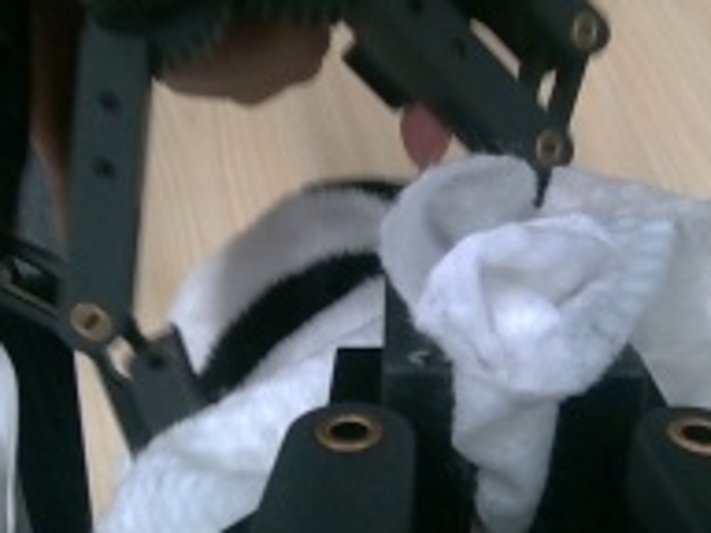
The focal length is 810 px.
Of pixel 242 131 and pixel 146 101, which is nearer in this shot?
pixel 146 101

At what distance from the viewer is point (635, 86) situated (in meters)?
0.37

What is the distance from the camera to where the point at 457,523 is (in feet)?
0.26

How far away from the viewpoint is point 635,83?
14.68 inches

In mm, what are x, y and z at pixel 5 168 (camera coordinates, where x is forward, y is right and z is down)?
(132, -57, -16)

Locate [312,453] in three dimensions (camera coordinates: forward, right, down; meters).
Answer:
(0.069, -0.004, 0.016)

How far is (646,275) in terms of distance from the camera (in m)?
0.08

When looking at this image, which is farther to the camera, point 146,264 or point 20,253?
point 146,264

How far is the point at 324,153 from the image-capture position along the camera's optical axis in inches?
14.77

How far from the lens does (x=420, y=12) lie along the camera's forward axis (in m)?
0.14

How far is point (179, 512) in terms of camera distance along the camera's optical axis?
0.10 meters

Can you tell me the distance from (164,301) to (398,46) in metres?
0.23

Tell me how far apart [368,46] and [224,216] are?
0.23 meters

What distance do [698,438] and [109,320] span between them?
0.314ft

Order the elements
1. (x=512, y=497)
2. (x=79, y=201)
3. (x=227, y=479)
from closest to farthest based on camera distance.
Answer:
(x=512, y=497)
(x=227, y=479)
(x=79, y=201)

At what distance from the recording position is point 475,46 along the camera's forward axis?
0.14 m

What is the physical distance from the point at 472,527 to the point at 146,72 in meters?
0.09

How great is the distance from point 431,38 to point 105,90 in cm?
5.6

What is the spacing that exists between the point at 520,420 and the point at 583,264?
0.052 ft

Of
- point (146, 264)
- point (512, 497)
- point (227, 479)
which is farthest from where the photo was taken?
point (146, 264)

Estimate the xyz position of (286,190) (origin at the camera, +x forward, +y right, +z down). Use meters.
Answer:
(0.368, -0.031, -0.035)

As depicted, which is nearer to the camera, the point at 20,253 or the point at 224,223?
the point at 20,253

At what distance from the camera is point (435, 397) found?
3.10 inches
